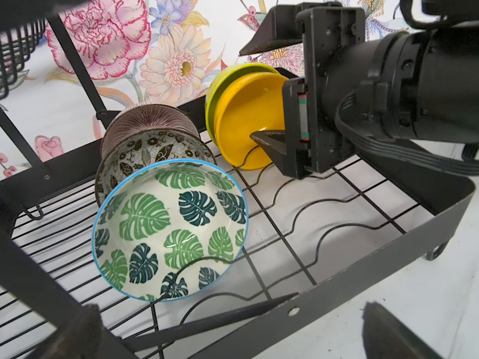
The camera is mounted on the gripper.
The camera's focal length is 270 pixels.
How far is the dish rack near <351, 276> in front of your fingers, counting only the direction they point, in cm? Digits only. 6.6
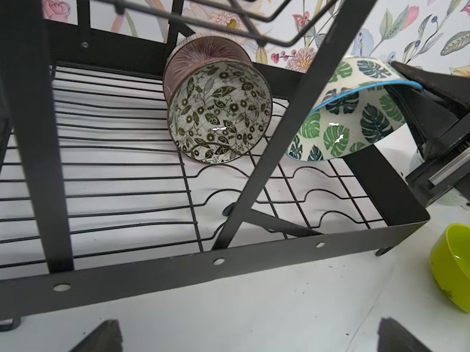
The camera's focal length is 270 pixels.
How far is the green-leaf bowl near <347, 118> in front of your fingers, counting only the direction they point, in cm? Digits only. 22.3
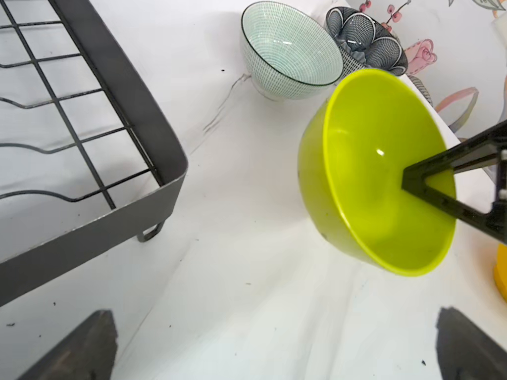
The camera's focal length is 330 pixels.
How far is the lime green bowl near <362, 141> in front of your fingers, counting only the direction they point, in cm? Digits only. 16.5
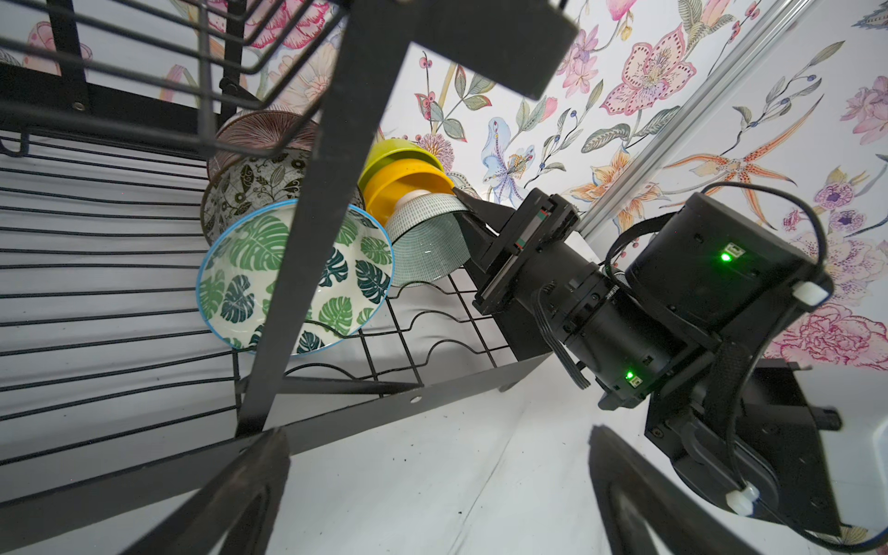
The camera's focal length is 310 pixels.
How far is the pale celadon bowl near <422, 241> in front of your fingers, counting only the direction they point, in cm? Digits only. 24.9
